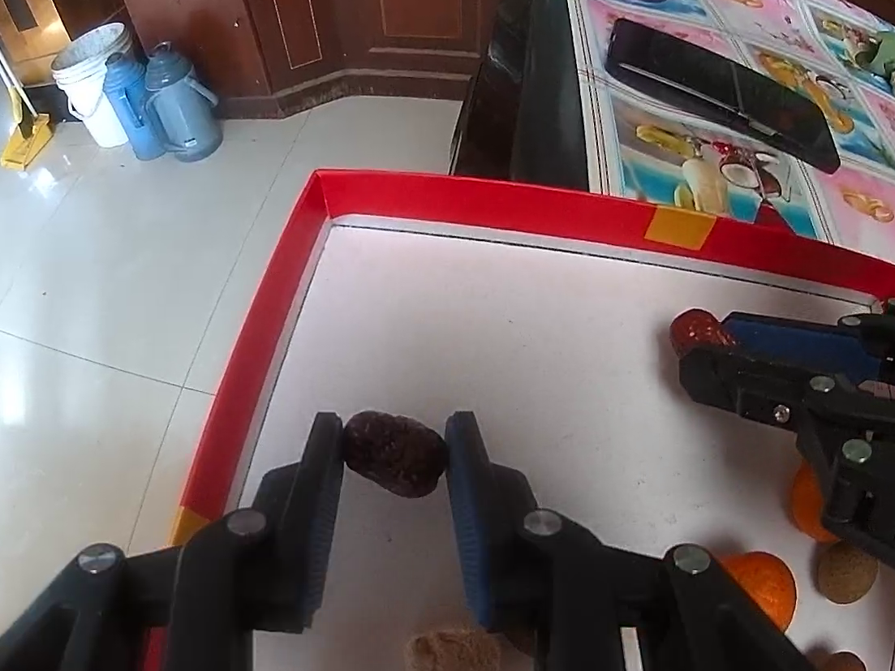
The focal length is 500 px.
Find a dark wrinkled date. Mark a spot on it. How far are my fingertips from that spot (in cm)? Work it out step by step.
Where the fingertips would meet: pixel (390, 429), depth ≈ 13.1 cm
Dark wrinkled date: pixel (397, 455), depth ≈ 11.5 cm
Ahead = object depth − fingertip depth = 11.5 − 13.1 = -1.6 cm
Right of the fingertips ≈ 0.2 cm
Down from the fingertips ≈ 0.3 cm
Distance = √(ahead² + right² + down²) = √((-1.6)² + 0.2² + 0.3²) = 1.6 cm
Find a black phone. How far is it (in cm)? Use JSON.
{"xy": [725, 95], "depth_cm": 23.4}
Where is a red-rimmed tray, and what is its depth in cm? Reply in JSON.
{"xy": [268, 307], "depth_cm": 15.3}
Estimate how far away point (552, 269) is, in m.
0.174
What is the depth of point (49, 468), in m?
0.910
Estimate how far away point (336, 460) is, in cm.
10.6
